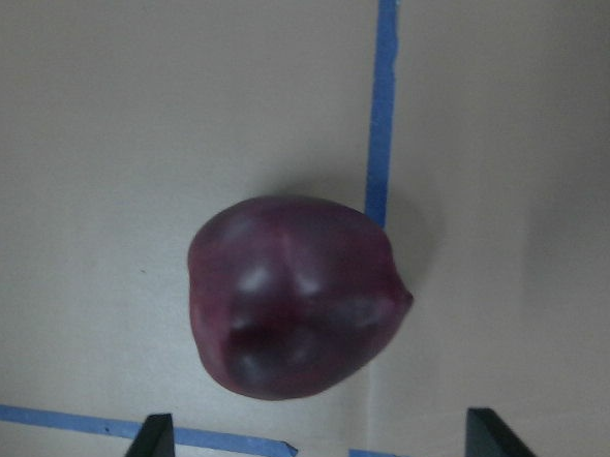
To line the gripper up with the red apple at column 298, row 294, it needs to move 6 millimetres to the left.
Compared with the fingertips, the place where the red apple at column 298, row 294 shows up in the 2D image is higher.
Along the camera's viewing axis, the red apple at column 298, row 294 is 167 millimetres out.
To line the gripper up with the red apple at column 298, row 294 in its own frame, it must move 42 millimetres up.
